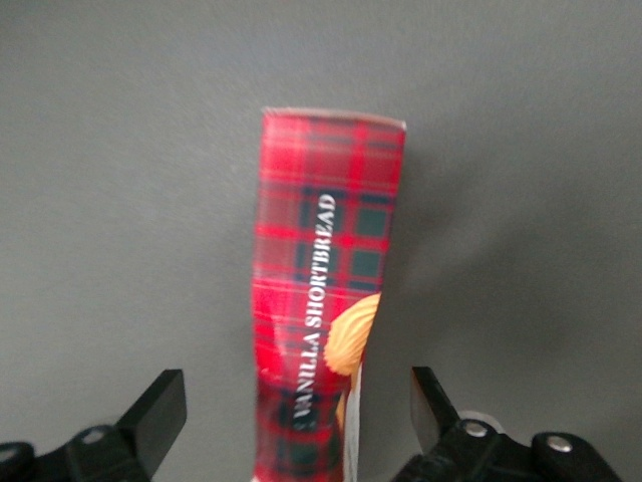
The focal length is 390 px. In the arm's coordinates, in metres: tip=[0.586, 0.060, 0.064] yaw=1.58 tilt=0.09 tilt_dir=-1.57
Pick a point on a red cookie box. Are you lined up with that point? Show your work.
Red cookie box: at (326, 291)
Spot straight below the gripper: (294, 370)
Offset right in the picture ≈ 0.016 m
Offset up in the picture ≈ 0.046 m
Picture right, in the arm's axes = (cos(yaw), sin(yaw)) = (cos(1.58), sin(1.58)) = (-0.009, 1.000)
Picture up, in the arm's axes = (-sin(yaw), cos(yaw)) = (-1.000, -0.009)
Move = offset right × picture right + offset up × picture up = 0.016 × (-0.009, 1.000) + 0.046 × (-1.000, -0.009) = (-0.046, 0.016) m
Target = tip + move = (0.586, 0.060) + (-0.046, 0.016) = (0.540, 0.076) m
Distance to move = √((-0.046)² + 0.016²) = 0.049 m
Lined up (within 0.02 m)? 0.049 ≥ 0.02, so no
